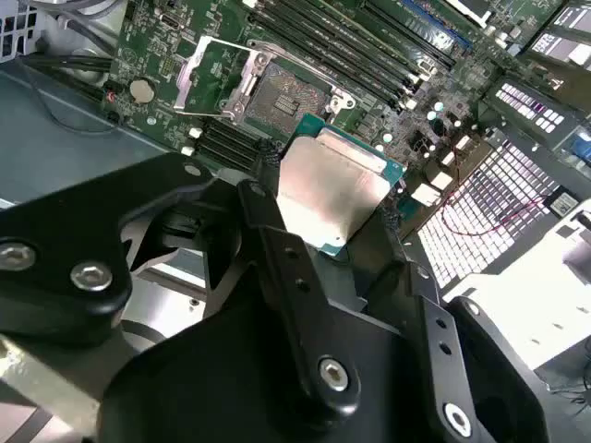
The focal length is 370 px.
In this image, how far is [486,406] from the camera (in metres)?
0.092

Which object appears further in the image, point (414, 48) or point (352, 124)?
point (352, 124)

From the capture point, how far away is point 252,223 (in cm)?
9.4

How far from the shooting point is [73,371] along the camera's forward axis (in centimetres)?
5.7

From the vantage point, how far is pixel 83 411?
56 mm

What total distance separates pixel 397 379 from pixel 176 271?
7.19 inches

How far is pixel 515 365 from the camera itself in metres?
0.091

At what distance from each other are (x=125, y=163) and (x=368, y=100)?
21.1cm

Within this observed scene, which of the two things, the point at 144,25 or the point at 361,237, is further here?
the point at 144,25

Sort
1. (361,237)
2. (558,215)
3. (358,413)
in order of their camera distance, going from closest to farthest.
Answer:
(358,413), (361,237), (558,215)

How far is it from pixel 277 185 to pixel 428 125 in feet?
0.813

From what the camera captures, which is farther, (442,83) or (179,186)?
(442,83)

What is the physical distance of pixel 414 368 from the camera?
79 mm

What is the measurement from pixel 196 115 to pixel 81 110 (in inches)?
3.91

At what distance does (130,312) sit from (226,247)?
1.067 feet

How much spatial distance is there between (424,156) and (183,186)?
0.283 m

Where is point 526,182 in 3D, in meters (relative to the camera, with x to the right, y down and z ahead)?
(0.165, -0.027, 0.258)

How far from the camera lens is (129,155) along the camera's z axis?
1.017ft

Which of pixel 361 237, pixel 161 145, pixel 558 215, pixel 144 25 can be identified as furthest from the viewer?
pixel 161 145

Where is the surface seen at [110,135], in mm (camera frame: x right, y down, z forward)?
(-159, -73, 315)

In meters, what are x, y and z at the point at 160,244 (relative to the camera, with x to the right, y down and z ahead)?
(-0.037, 0.007, 0.100)

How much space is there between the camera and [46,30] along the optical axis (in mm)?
303

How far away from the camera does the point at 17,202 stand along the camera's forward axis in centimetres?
21.2
